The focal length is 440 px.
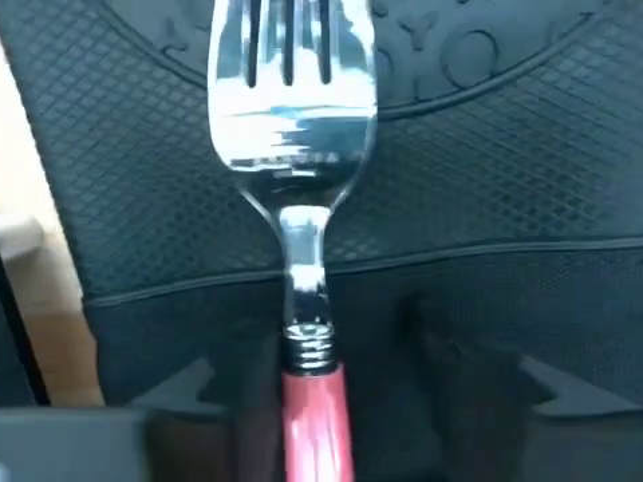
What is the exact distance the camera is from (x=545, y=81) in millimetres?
96

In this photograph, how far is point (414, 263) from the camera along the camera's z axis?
10.1 centimetres

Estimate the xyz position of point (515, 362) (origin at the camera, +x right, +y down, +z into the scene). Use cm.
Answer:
(3.2, 2.0, 7.2)

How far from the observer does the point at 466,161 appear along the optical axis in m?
0.096

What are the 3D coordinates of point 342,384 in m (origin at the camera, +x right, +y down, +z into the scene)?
(0.004, 0.030, 0.089)

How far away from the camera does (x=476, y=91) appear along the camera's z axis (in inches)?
3.65

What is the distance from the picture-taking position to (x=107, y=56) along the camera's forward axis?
87 mm

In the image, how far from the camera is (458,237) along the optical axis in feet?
0.325

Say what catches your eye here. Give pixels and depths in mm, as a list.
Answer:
- fork (296, 201): 87 mm

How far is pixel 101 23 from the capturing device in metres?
0.087

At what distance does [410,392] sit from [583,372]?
4.5 centimetres

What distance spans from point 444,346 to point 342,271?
0.027 m

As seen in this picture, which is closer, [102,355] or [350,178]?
[350,178]

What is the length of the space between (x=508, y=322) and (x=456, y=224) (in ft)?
0.096

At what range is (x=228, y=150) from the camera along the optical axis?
8.3 centimetres

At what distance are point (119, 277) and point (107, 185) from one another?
0.022m
